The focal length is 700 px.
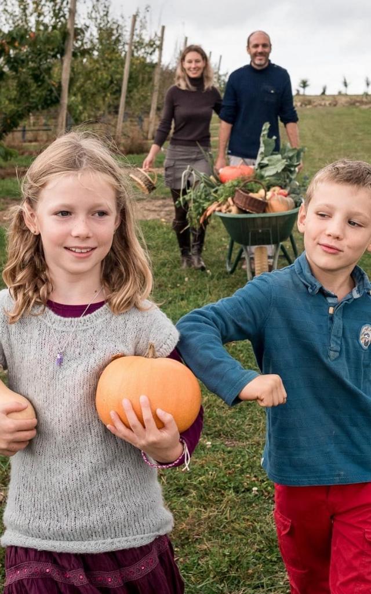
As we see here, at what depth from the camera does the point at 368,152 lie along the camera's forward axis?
18.4m

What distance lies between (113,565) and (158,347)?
0.58 meters

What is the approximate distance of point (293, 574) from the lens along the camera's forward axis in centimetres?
232

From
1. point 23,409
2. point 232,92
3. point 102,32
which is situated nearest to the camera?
point 23,409

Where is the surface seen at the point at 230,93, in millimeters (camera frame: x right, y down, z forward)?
(436, -1970, 6758)

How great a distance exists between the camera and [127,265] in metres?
2.01

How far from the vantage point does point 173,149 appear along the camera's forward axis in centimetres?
700

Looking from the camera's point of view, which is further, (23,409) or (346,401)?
(346,401)

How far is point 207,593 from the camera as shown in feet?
8.64

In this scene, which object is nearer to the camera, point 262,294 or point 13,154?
point 262,294

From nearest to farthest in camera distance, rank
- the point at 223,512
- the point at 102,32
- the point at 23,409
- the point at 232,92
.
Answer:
the point at 23,409
the point at 223,512
the point at 232,92
the point at 102,32

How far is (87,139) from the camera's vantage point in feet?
6.63

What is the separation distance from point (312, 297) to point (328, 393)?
0.98ft

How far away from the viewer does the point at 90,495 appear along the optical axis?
5.92 feet

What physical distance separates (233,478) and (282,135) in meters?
19.8

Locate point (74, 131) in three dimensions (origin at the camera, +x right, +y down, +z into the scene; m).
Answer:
(-0.34, -0.51, 2.16)

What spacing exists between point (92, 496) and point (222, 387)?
438 millimetres

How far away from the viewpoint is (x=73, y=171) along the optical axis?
6.04 feet

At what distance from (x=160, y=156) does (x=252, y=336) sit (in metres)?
16.5

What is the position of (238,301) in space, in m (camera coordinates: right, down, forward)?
(0.16, 0.01, 2.05)

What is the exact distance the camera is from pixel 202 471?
3447 millimetres

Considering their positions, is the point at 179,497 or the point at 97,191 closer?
the point at 97,191

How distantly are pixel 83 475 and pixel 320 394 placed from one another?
78 cm
